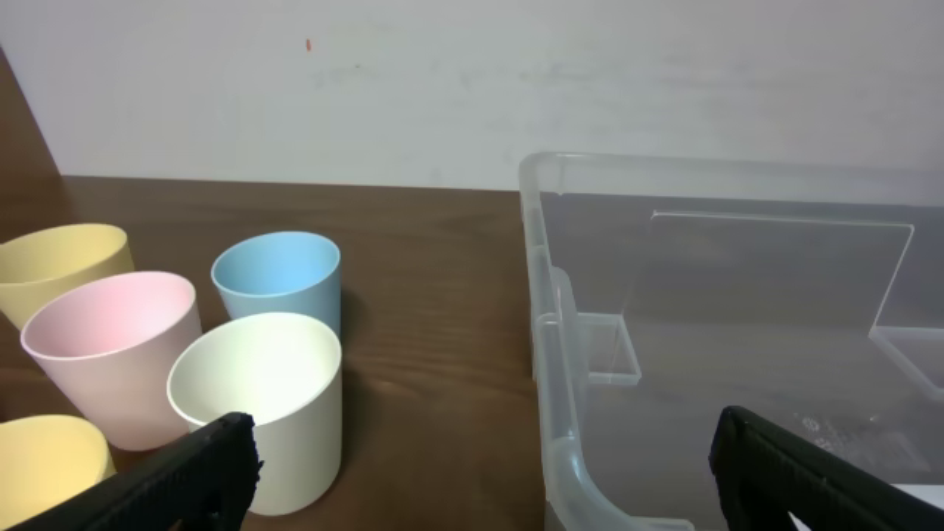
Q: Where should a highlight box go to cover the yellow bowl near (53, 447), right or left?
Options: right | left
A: left
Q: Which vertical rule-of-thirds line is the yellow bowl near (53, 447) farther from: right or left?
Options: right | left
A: right
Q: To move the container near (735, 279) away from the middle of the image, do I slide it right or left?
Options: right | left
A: right
